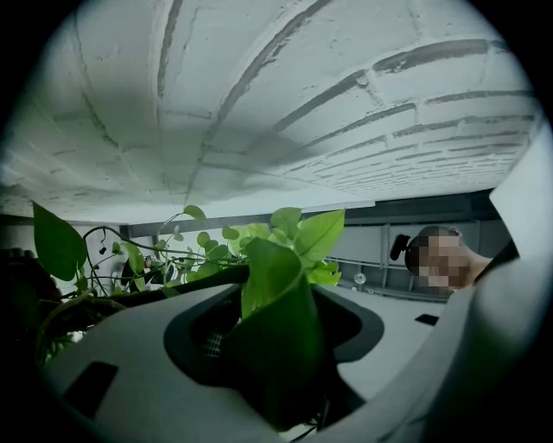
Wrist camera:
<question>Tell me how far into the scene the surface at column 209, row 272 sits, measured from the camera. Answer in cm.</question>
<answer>Around 45.2 centimetres.</answer>
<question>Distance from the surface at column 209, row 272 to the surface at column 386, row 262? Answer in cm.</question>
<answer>Around 216.5 centimetres.</answer>
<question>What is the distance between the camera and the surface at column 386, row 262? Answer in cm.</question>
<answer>Around 149.2 centimetres.</answer>
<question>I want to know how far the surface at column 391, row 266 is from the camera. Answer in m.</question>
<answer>Around 1.430 metres.</answer>
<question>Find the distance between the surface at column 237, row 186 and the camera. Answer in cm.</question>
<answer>Around 39.7 centimetres.</answer>
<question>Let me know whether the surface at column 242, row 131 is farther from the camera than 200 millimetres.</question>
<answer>No.</answer>
